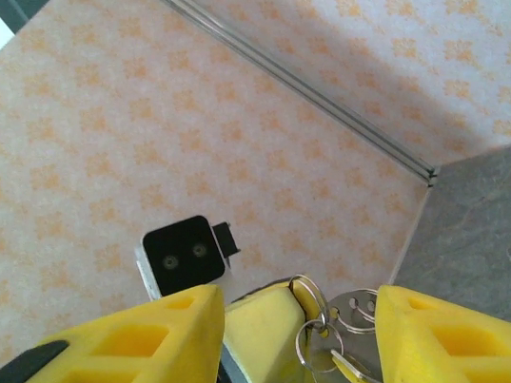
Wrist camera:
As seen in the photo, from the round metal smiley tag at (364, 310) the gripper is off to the left.
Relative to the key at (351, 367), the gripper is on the left.
